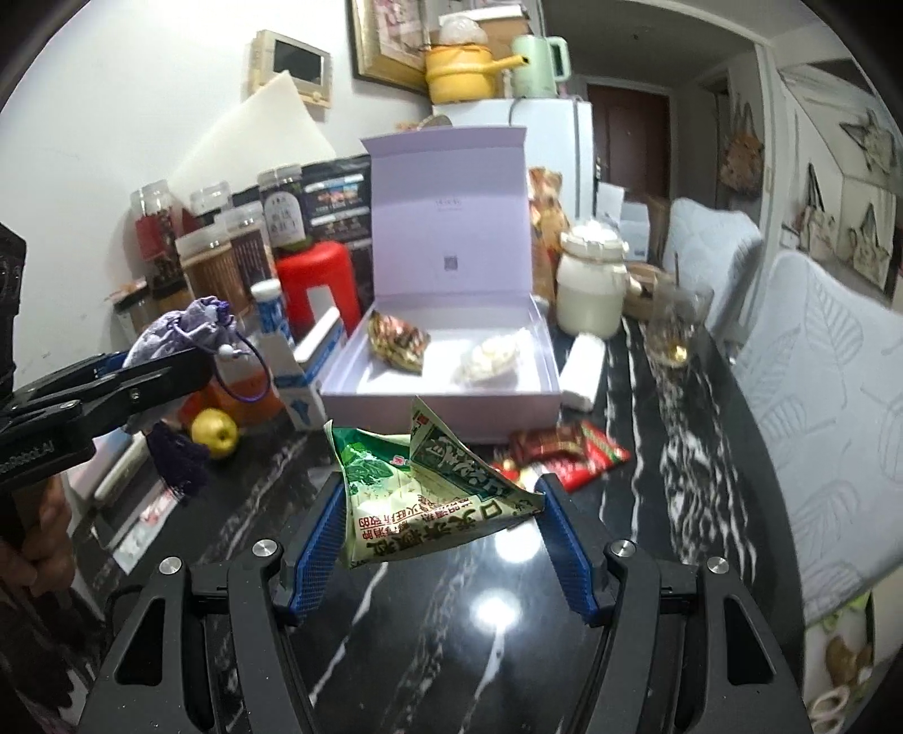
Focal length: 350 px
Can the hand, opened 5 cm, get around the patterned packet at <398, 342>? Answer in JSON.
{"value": false}
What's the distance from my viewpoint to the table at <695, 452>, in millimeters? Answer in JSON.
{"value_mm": 280}
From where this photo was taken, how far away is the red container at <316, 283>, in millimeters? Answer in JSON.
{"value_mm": 382}
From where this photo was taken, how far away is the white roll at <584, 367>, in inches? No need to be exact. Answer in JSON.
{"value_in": 15}
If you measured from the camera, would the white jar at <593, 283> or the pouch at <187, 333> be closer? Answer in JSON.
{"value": "pouch"}
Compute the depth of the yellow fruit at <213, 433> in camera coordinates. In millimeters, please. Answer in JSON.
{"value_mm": 299}
